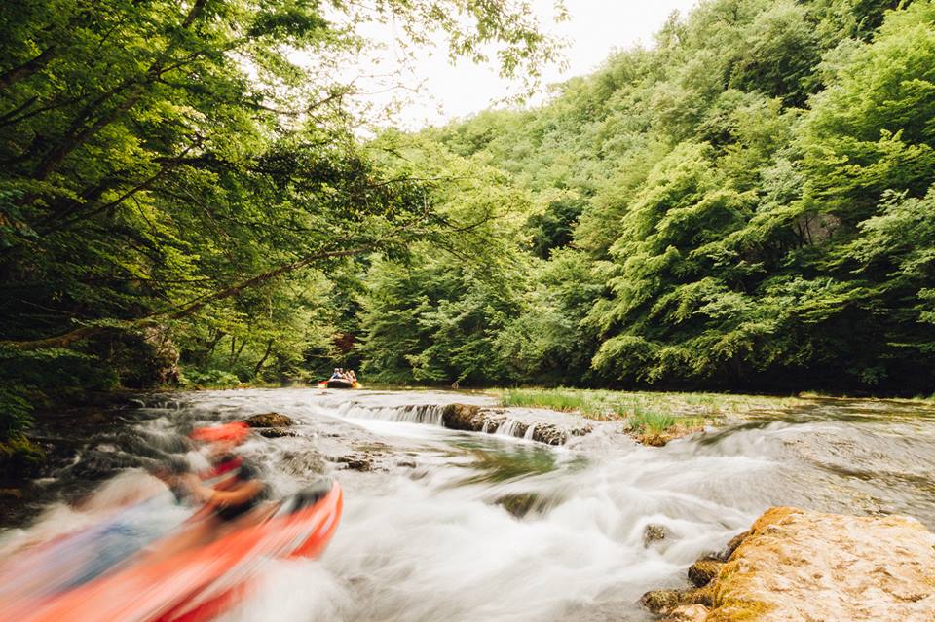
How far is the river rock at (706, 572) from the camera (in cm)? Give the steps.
Edge pixels: (694, 586), (722, 560)
Physical size ≈ 26.8 cm
Apparent size = √((722 − 694)² + (586 − 560)²) = 38 px
Focal length ≈ 410 px
Distance from the camera = focal length × physical size ÷ apparent size = 410 × 26.8 ÷ 38 = 289.2 cm
